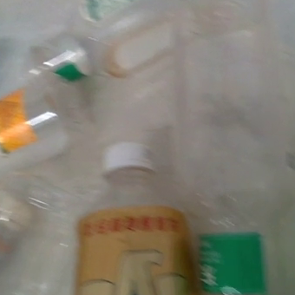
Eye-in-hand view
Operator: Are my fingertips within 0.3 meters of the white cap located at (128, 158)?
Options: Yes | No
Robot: Yes
